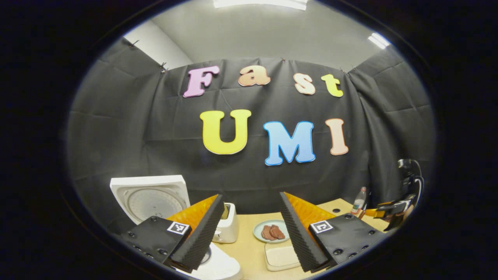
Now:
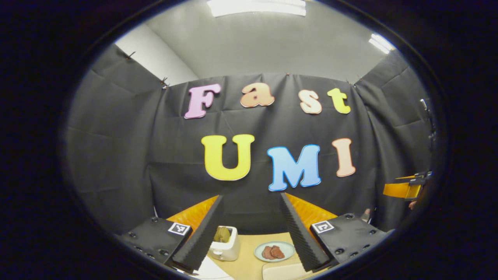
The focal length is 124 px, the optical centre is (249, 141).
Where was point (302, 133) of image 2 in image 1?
[297, 110]
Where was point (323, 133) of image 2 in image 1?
[317, 112]
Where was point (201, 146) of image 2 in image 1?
[199, 121]
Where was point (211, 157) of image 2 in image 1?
[209, 131]
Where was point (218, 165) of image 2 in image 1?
[216, 139]
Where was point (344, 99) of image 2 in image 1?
[337, 84]
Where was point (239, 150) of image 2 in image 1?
[236, 124]
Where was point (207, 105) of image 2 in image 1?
[206, 84]
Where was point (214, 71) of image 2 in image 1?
[211, 57]
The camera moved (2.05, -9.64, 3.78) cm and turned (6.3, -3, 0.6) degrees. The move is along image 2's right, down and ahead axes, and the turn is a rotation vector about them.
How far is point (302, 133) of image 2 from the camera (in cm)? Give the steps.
In image 1: (297, 110)
Lens distortion: too large to triangulate
Depth ≈ 78.1 cm
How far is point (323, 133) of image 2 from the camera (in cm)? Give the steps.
In image 1: (317, 112)
Lens distortion: too large to triangulate
Depth ≈ 75.4 cm
